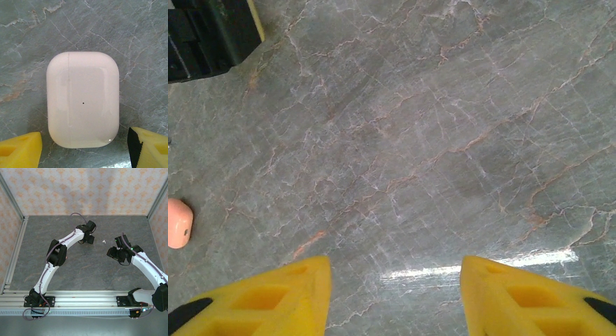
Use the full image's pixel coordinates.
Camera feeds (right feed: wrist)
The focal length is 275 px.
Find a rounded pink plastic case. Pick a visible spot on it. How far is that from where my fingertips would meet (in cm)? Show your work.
Where the fingertips would meet: pixel (395, 268), depth ≈ 9.3 cm
Rounded pink plastic case: pixel (178, 222), depth ≈ 32.6 cm
Ahead = object depth - fingertip depth = 32.6 - 9.3 = 23.3 cm
Right of the fingertips ≈ -26.1 cm
Down from the fingertips ≈ 3.4 cm
Straight-line distance = √(ahead² + right² + down²) = √(23.3² + (-26.1)² + 3.4²) = 35.2 cm
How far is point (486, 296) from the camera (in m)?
0.070
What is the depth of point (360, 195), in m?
0.244
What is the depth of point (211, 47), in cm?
19.6
